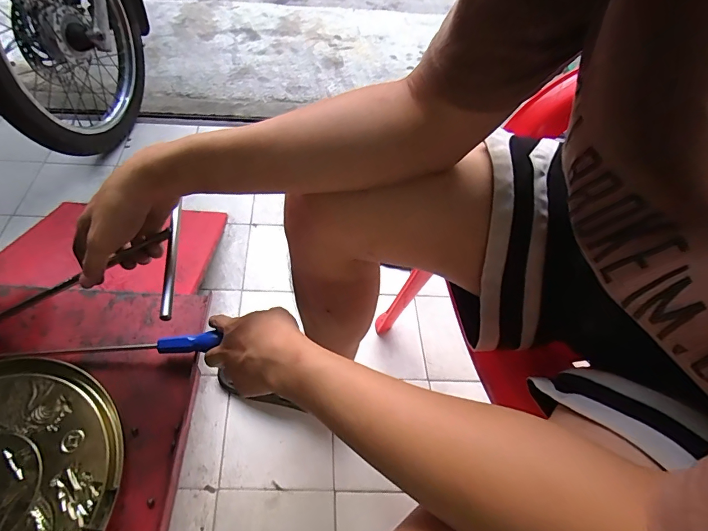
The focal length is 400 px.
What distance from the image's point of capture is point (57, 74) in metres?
0.92

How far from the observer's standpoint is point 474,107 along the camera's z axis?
1.039 feet

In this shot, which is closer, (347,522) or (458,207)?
(458,207)

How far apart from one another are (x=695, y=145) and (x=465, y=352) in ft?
2.24

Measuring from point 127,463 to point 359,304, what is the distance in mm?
312

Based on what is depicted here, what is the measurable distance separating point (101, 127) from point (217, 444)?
2.939 ft

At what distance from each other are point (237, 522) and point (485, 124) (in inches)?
27.12

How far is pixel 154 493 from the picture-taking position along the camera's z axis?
14.86 inches

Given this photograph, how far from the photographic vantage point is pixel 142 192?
313 mm

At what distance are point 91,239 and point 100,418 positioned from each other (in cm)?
21.7

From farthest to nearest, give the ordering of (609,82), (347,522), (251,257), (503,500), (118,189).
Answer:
(251,257) → (347,522) → (118,189) → (609,82) → (503,500)

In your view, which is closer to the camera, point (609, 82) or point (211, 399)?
point (609, 82)

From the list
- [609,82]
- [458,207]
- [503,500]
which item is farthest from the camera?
[458,207]

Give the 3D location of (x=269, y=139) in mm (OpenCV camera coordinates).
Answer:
(-71, -103, 322)

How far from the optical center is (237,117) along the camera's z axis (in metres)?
1.27

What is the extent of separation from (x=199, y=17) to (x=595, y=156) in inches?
79.06

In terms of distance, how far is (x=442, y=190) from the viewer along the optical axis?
385mm

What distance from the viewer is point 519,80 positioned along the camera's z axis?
299 millimetres

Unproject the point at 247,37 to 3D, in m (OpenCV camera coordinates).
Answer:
(-0.461, -0.963, 1.655)

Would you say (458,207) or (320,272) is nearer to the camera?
(458,207)

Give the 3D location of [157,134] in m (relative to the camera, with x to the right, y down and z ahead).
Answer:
(-0.612, -0.406, 1.176)

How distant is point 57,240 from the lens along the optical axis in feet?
2.54

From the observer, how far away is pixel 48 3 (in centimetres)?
87.5
